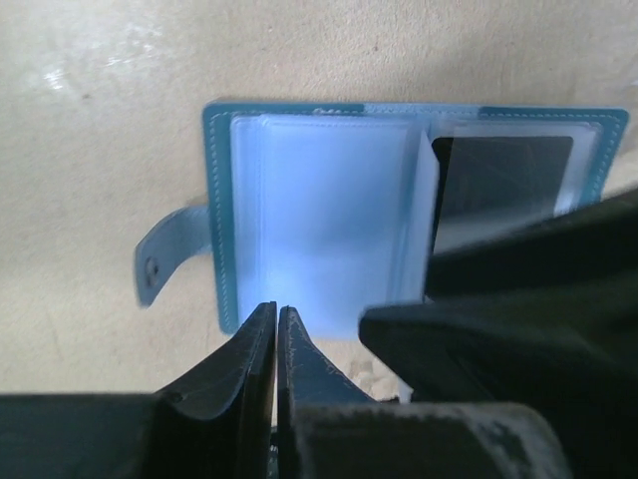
How much distance separates the camera from the black credit card at (500, 170), in metres? around 0.166 metres
How much distance separates the camera from pixel (389, 182), in metres? around 0.166 metres
How much distance separates the camera from pixel (522, 285), in metres? around 0.120 metres
How much distance separates the camera from pixel (389, 66), in metres? around 0.155 metres
How much distance separates the camera from pixel (68, 205), in metres? around 0.168 metres
How much distance separates the camera from pixel (363, 263), in metres? around 0.183 metres
Out of pixel (389, 348) and pixel (158, 248), which one is the farther away? pixel (158, 248)
